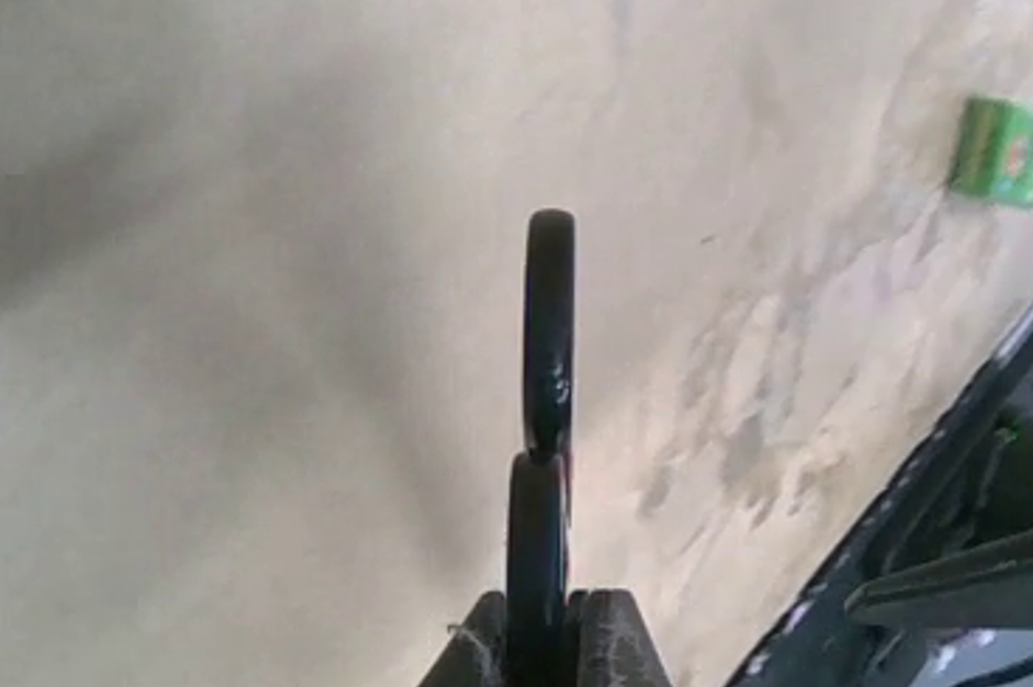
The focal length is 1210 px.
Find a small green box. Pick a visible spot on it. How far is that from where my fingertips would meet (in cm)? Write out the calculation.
Where the fingertips would meet: at (565, 616), depth ≈ 14.8 cm
Small green box: at (1003, 161), depth ≈ 43.3 cm
Forward = object depth − fingertip depth = 43.3 − 14.8 = 28.5 cm
Right of the fingertips ≈ 14.2 cm
Down from the fingertips ≈ -11.4 cm
Straight-line distance = √(forward² + right² + down²) = √(28.5² + 14.2² + (-11.4)²) = 33.8 cm
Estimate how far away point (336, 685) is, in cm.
25.0
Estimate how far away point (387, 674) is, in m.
0.263
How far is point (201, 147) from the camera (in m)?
0.189
